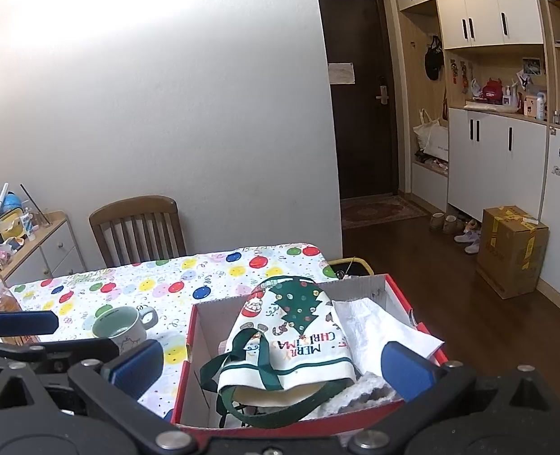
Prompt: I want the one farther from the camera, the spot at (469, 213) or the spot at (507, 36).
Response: The spot at (469, 213).

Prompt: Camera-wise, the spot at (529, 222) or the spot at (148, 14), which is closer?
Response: The spot at (148, 14).

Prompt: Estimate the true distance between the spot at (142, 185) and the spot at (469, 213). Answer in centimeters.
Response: 223 cm.

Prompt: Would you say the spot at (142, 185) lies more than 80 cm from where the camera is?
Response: Yes.

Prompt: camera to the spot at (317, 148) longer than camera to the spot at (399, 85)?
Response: No.

